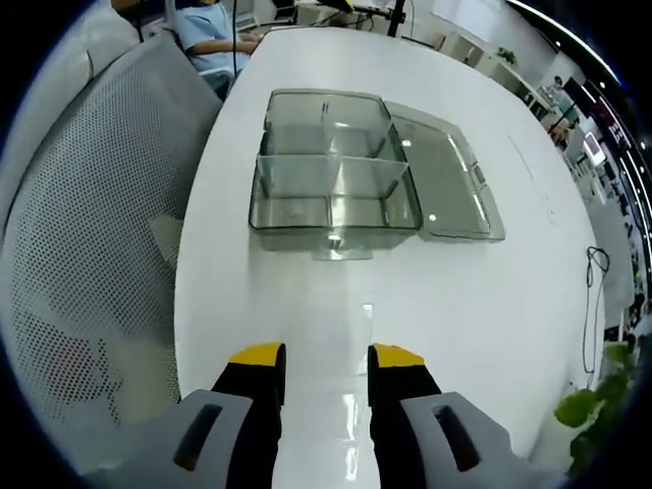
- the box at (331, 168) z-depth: 0.152 m
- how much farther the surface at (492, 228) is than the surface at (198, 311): 0.027 m
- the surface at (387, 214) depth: 0.183 m
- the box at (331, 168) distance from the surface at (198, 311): 0.152 m
